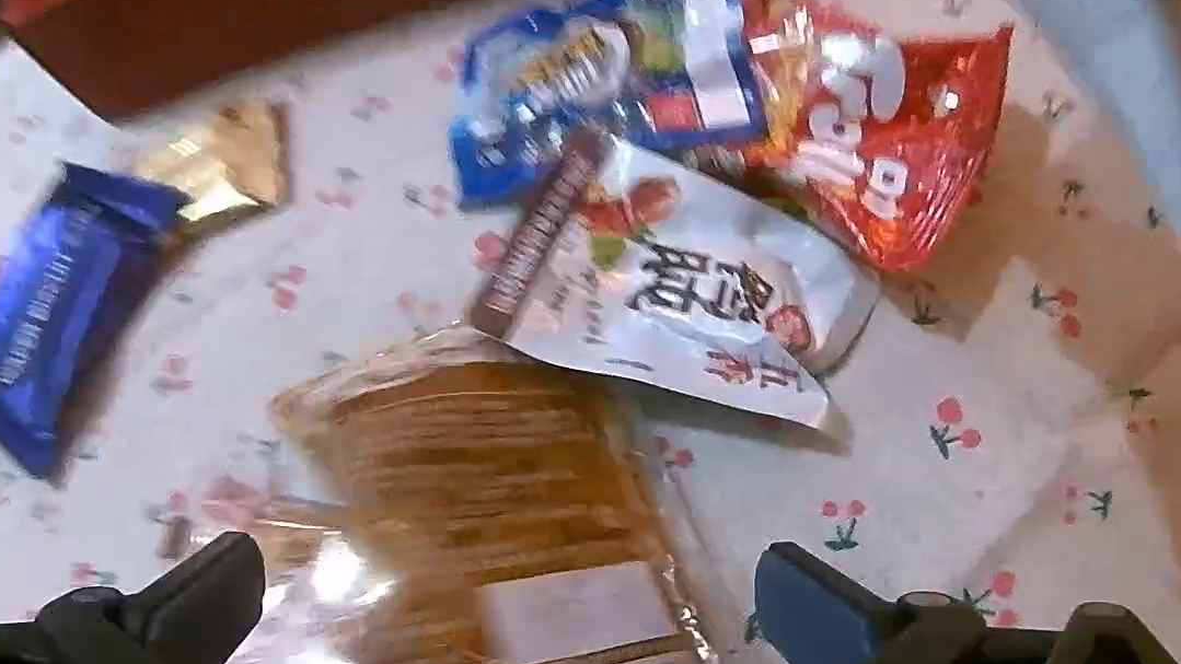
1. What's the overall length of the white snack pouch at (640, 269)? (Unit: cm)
8.3
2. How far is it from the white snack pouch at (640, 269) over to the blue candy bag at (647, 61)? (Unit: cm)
6.3
